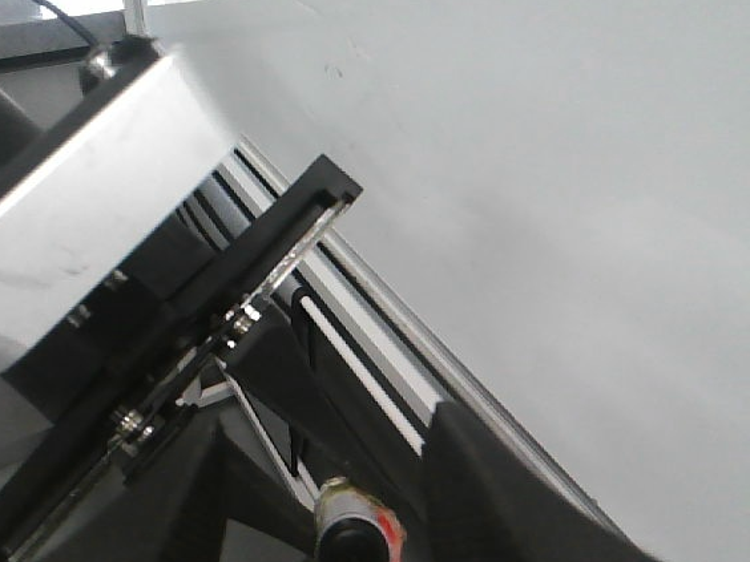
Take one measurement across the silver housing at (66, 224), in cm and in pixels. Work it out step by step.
True size ≈ 2.1 cm
Endpoints: (24, 177), (108, 271)
Apparent size = √((108 - 24)² + (271 - 177)²) = 126 px
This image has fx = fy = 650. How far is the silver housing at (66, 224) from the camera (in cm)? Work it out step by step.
Distance = focal length × true size / apparent size = 650 × 2.1 / 126 = 10.8 cm
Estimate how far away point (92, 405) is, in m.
0.169
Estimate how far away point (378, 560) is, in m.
0.166
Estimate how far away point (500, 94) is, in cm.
30.2
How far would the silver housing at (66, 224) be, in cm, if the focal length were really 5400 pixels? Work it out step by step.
Distance = focal length × true size / apparent size = 5400 × 2.1 / 126 = 90.0 cm
